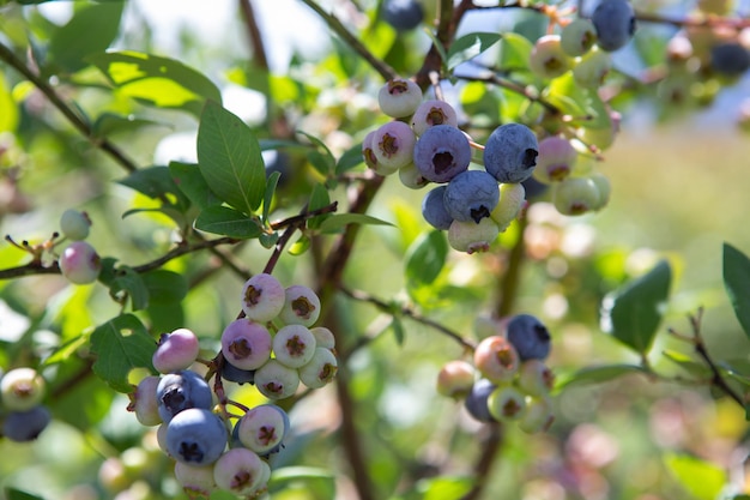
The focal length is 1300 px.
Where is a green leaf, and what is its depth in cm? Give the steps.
Position in the image: (156, 80)
Edges: (86, 58), (221, 101)
Span in the image = √((221 − 86)² + (101 − 58)²) = 142 px
Real span ≈ 4.3 cm
Distance = focal length × real span / span in the image = 1300 × 4.3 / 142 = 39.4 cm
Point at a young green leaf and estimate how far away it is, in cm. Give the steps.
Position in the image: (230, 158)
Edges: (209, 101), (252, 214)
Span in the image = √((252 − 209)² + (214 − 101)²) = 121 px
Real span ≈ 3.2 cm
Distance = focal length × real span / span in the image = 1300 × 3.2 / 121 = 34.4 cm
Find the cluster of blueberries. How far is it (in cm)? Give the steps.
Position in the image: (506, 375)
Edges: (470, 413), (548, 331)
Span in the image = √((548 − 470)² + (413 − 331)²) = 113 px
Real span ≈ 3.4 cm
Distance = focal length × real span / span in the image = 1300 × 3.4 / 113 = 39.1 cm
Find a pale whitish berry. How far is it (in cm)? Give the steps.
Position in the image: (240, 471)
Edges: (213, 467), (266, 477)
Span in the image = √((266 − 213)² + (477 − 467)²) = 54 px
Real span ≈ 1.3 cm
Distance = focal length × real span / span in the image = 1300 × 1.3 / 54 = 31.3 cm
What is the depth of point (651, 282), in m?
0.421
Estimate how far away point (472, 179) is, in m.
0.313
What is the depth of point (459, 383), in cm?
40.8
